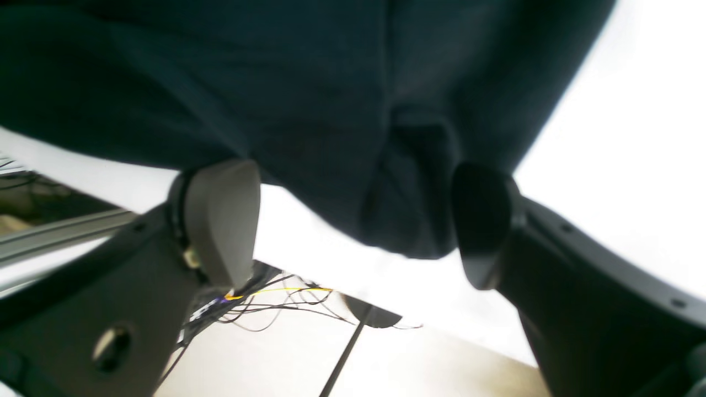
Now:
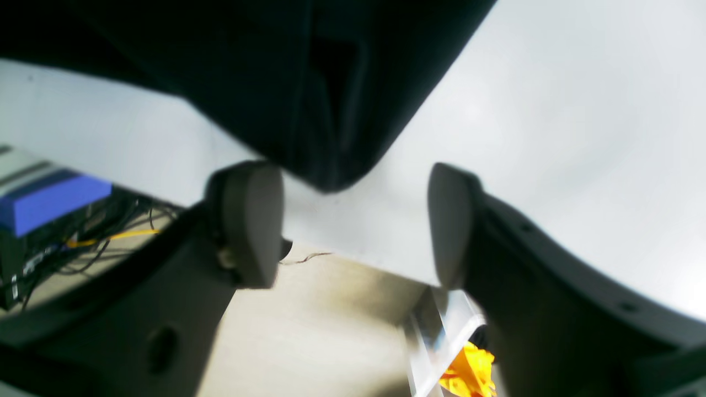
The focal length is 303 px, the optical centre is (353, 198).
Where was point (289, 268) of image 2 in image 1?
[403, 333]
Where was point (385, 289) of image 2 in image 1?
[523, 372]
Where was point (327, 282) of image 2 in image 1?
[450, 355]
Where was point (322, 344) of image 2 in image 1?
out of view
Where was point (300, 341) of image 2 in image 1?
out of view
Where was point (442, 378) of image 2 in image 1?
out of view
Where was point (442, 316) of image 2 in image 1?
out of view
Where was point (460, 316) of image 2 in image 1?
out of view
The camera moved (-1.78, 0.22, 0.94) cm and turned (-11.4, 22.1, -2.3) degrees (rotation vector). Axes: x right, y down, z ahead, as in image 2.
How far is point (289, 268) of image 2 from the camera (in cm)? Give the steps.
Same point in image 1: (403, 333)
Lens distortion: small
Corrected for the turn = (403, 333) rotated by (11.4, -22.1, 2.3) degrees = (281, 266)
Disparity in x = 281 - 289 = -8 px, too small to triangulate
Estimated depth ≈ 117.4 cm
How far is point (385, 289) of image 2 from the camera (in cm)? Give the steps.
Same point in image 1: (523, 372)
Lens distortion: small
Corrected for the turn = (523, 372) rotated by (11.4, -22.1, 2.3) degrees = (379, 288)
Disparity in x = 379 - 385 = -6 px, too small to triangulate
Estimated depth ≈ 123.1 cm
